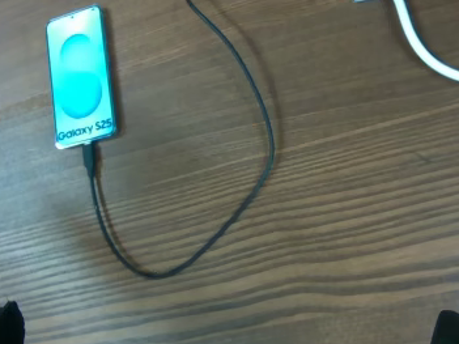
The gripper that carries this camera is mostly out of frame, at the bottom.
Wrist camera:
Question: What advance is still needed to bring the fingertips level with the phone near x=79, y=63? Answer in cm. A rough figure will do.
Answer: 38

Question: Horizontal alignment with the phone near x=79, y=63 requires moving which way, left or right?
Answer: left

